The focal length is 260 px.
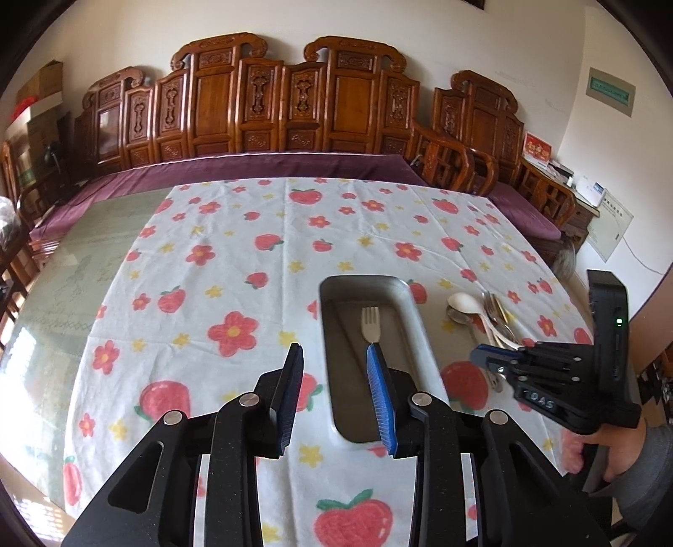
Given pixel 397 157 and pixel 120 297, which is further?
pixel 397 157

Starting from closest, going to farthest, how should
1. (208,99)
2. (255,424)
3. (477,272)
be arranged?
1. (255,424)
2. (477,272)
3. (208,99)

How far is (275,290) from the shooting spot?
0.379 m

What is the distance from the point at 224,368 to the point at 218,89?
1.316 m

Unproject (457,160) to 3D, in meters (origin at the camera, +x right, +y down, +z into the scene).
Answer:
(0.483, -0.504, 0.864)

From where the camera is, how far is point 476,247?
532 mm

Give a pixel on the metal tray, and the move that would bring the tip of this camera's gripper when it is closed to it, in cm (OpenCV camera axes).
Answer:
[414,336], offset (10.0, 2.9, 18.5)

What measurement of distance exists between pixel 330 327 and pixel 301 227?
0.786ft

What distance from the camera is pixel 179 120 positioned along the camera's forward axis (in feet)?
3.106

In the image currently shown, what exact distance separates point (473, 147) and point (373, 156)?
656mm

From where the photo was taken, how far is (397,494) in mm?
203

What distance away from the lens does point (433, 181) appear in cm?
100.0

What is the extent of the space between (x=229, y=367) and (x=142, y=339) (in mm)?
147

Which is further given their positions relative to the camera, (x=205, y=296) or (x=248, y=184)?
(x=248, y=184)

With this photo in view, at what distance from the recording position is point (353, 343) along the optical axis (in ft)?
1.084

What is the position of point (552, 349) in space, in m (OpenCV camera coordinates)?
(0.209, 0.061, 0.178)

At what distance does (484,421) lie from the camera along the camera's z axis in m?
0.067

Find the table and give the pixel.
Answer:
(83, 261)

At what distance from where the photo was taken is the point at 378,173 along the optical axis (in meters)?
1.015
